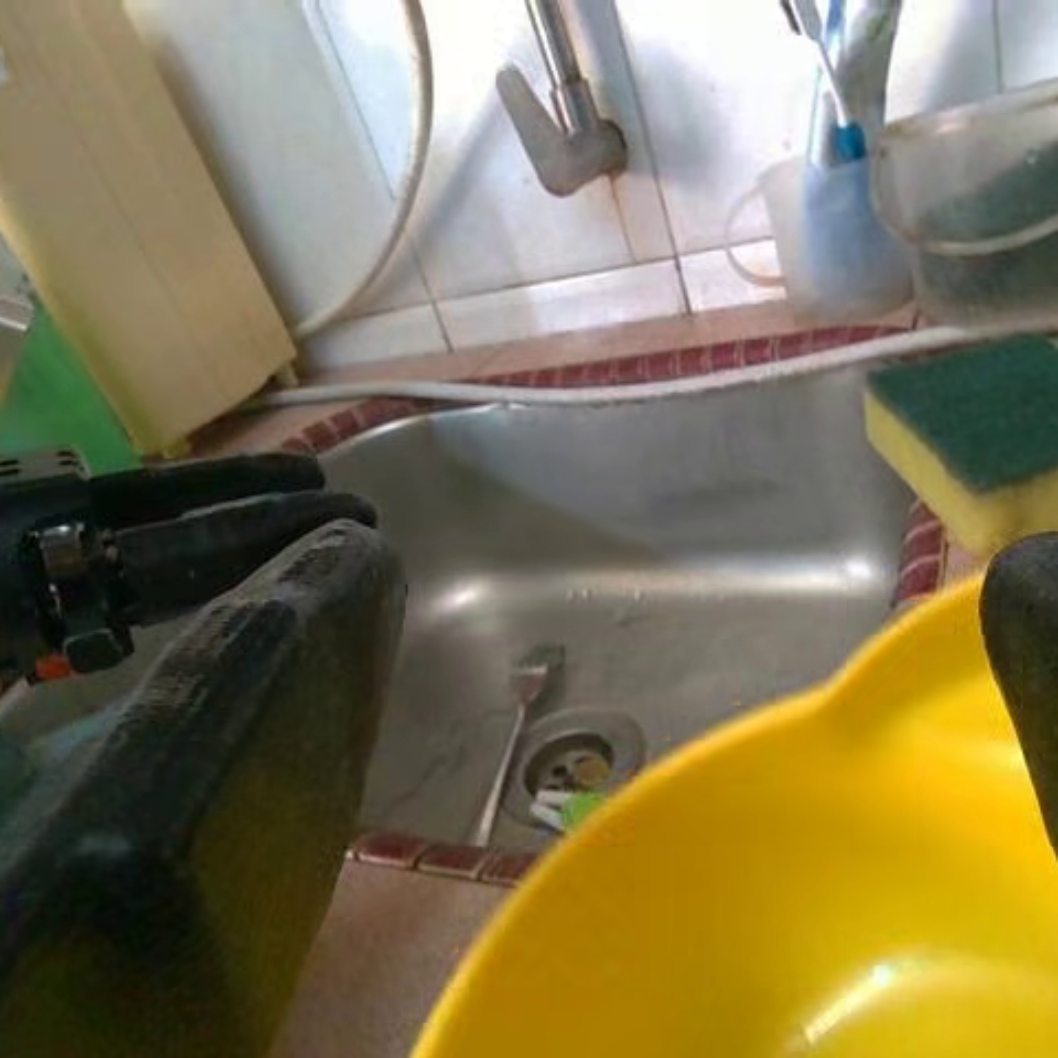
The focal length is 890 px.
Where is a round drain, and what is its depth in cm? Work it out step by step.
Position in the image: (574, 748)
Edge pixels: (509, 783), (637, 728)
Span in the image = √((637 - 509)² + (783 - 728)²) = 139 px
True span ≈ 7.7 cm
Depth = focal length × true span / span in the image = 890 × 7.7 / 139 = 49.3 cm
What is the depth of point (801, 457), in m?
0.487
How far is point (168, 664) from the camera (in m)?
0.068
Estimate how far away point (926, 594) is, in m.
0.269
